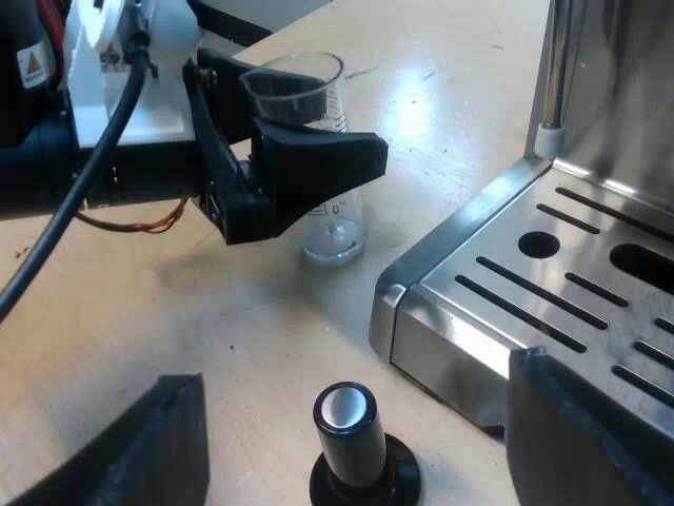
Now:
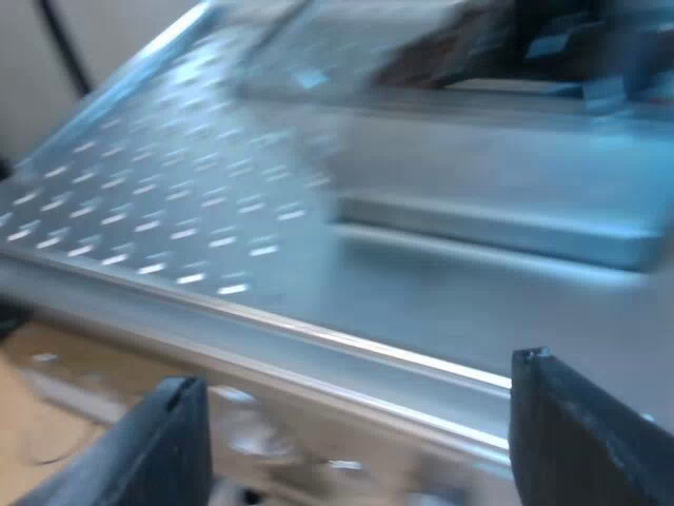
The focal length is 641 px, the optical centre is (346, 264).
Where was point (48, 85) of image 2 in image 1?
out of view
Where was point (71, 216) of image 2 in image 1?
out of view
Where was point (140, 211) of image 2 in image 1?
out of view
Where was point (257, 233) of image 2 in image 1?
out of view
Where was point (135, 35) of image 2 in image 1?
out of view
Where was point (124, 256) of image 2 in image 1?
out of view
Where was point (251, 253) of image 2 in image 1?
out of view
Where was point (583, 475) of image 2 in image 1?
on the gripper
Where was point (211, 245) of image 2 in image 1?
out of view
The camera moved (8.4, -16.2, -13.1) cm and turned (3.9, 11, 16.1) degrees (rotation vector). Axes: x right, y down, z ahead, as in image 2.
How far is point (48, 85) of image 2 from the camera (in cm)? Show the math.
In image 1: out of view, so can't triangulate
Depth by eye ≈ 187.8 cm
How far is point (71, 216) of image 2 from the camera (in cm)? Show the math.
In image 1: out of view, so can't triangulate
Depth by eye ≈ 25.4 cm
